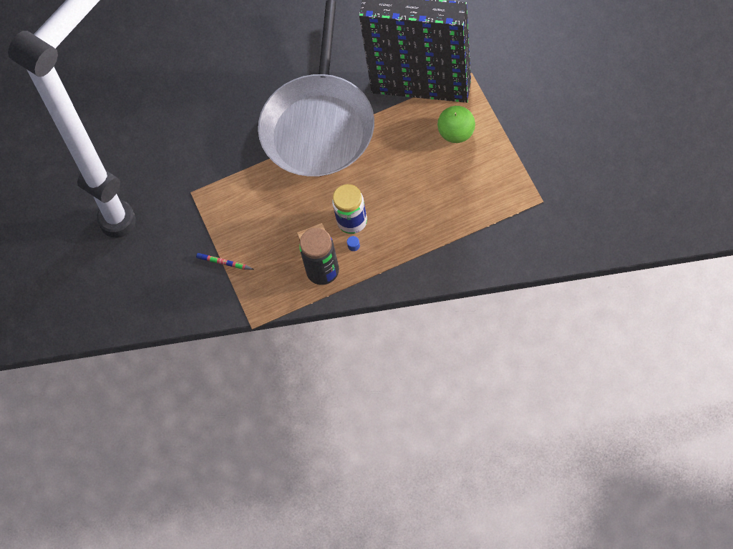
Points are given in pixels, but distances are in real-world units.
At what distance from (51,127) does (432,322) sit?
1171 millimetres

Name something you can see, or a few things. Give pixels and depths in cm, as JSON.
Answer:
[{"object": "jar", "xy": [349, 209], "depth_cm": 333.1}, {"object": "marker", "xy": [222, 261], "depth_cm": 341.6}]

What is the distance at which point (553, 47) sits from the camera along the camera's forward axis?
3.574m

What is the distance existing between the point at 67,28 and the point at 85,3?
0.247 feet

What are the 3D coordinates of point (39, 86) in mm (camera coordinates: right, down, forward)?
(-566, -326, 2954)

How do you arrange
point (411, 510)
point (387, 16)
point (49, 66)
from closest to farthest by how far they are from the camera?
1. point (49, 66)
2. point (387, 16)
3. point (411, 510)

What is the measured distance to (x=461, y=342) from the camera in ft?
14.016

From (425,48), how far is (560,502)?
1.269 metres

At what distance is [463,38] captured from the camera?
330.8 cm

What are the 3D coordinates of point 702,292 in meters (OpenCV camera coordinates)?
(0.842, 0.044, 4.274)

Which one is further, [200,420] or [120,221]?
[200,420]

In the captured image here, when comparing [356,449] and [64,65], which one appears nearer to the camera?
[64,65]

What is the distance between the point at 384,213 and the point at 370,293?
0.582 ft

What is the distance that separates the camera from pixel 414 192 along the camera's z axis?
345.7cm

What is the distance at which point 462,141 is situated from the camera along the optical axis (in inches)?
136.52

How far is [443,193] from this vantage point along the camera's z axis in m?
3.450

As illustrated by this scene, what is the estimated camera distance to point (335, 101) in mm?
3557

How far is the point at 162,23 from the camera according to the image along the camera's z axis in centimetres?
368.2
